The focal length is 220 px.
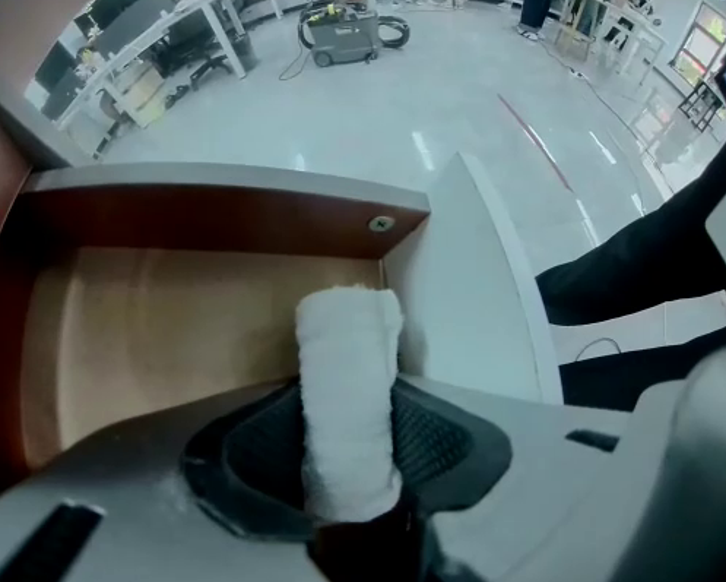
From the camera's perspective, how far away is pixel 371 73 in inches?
40.18

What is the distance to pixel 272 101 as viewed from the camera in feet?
3.435

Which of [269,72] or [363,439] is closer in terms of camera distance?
[363,439]

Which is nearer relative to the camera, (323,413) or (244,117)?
(323,413)

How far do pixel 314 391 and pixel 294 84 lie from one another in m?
1.795

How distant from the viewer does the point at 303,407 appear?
89mm

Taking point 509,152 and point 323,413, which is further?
point 509,152

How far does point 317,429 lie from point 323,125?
125.5cm

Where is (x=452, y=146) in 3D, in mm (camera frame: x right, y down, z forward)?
(407, -622, 828)

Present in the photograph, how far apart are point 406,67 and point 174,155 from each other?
1712mm

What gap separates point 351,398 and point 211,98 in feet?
7.719

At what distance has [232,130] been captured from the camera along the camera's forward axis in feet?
3.351

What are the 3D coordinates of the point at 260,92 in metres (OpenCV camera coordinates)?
(-0.699, -1.397, 1.098)

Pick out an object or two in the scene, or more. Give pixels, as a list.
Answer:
- red-brown wall (209, 211)
- white panel (471, 293)
- open drawer (151, 322)

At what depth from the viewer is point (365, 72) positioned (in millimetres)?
1031

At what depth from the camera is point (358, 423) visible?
8.4cm

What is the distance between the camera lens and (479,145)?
2.686 ft

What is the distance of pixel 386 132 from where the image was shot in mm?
881
